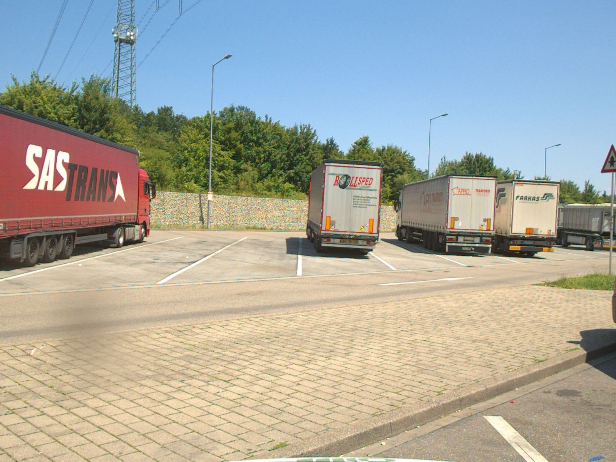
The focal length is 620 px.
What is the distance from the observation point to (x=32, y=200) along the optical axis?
17267 millimetres

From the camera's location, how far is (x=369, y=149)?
70547 mm

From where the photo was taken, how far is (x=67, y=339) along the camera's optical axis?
275 inches

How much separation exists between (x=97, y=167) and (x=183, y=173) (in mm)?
27554

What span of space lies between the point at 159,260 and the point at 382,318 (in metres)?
13.5

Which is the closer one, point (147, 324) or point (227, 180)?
point (147, 324)

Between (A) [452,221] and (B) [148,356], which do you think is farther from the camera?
(A) [452,221]

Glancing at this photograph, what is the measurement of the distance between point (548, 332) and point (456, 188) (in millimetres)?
23895

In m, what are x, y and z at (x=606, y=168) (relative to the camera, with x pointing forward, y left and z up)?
(17.23, -8.31, 1.66)

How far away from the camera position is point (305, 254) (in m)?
27.6

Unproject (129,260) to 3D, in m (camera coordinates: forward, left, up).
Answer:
(20.84, 5.97, -0.95)

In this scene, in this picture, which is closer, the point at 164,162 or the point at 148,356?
the point at 148,356

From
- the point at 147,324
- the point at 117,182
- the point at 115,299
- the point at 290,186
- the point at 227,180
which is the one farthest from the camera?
the point at 290,186

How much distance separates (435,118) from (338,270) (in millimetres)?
50997

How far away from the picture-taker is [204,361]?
20.9 feet

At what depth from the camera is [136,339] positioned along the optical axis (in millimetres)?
7219

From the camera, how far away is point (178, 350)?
675cm

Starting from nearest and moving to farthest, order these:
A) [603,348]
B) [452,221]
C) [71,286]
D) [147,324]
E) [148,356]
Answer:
1. [148,356]
2. [603,348]
3. [147,324]
4. [71,286]
5. [452,221]

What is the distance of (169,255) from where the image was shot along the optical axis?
922 inches

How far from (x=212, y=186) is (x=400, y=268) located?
31.5 meters

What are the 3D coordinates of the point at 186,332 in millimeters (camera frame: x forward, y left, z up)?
(7722, 1500, -1197)

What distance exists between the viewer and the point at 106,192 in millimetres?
23732

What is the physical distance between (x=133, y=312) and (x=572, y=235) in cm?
4600
